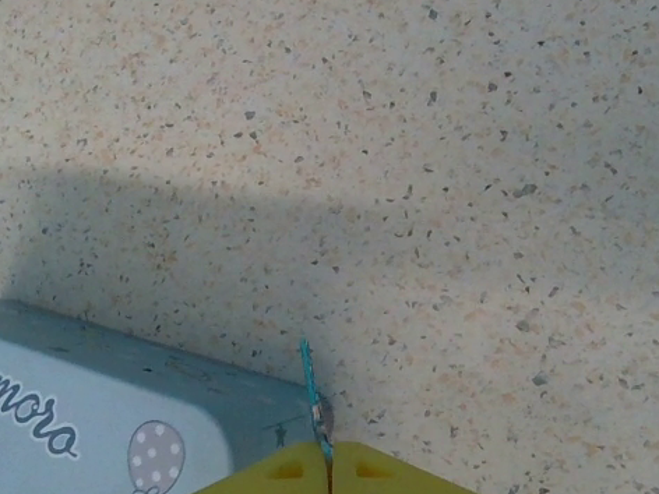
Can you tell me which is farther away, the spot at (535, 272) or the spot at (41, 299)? the spot at (41, 299)
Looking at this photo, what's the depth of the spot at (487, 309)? 7.0 inches
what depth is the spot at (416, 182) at 7.6 inches
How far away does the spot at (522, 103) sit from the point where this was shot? 7.3 inches
